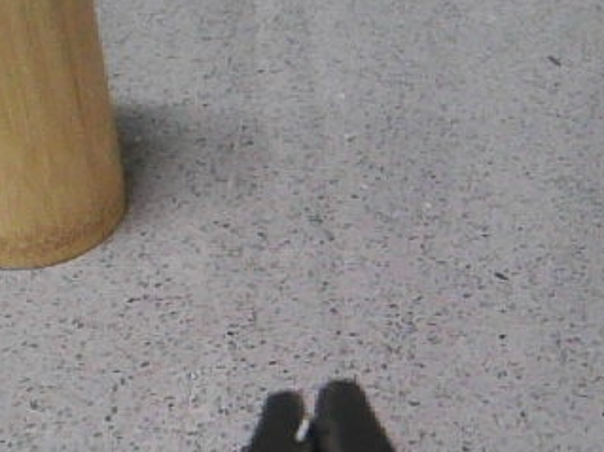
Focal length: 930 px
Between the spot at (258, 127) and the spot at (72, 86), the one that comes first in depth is the spot at (72, 86).
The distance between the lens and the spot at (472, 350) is 0.363m.
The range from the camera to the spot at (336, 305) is 0.380m.
